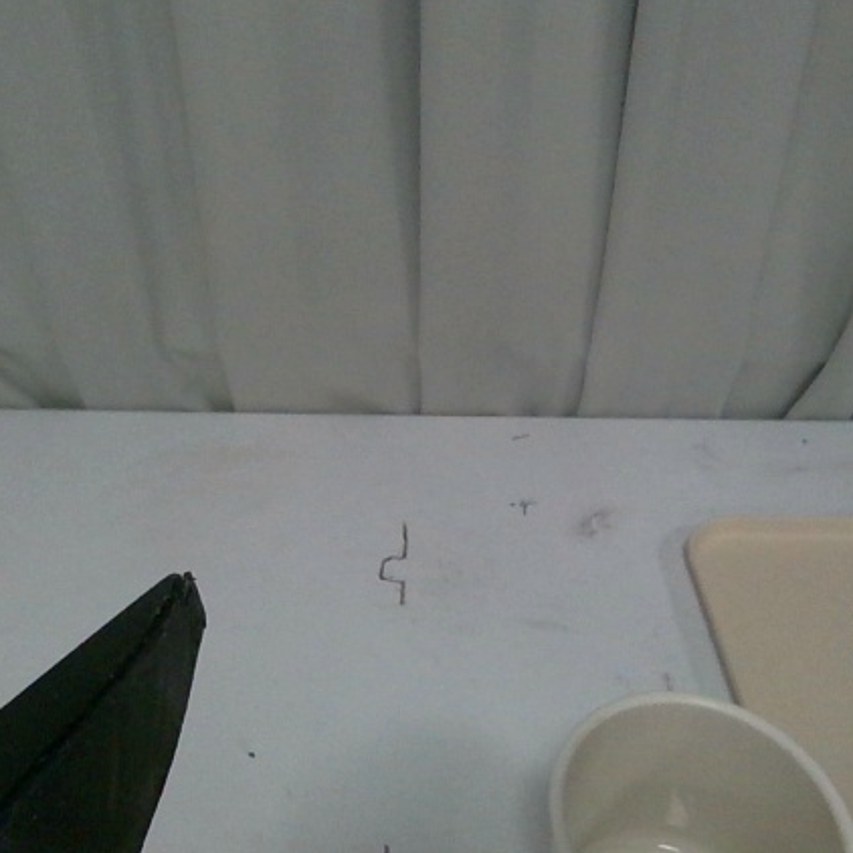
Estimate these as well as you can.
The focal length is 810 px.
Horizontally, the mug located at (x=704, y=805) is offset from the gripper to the right.
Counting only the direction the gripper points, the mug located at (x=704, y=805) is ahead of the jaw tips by 12.1 centimeters.
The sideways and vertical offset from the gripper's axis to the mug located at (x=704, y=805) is 9.7 centimeters to the right and 22.6 centimeters down.
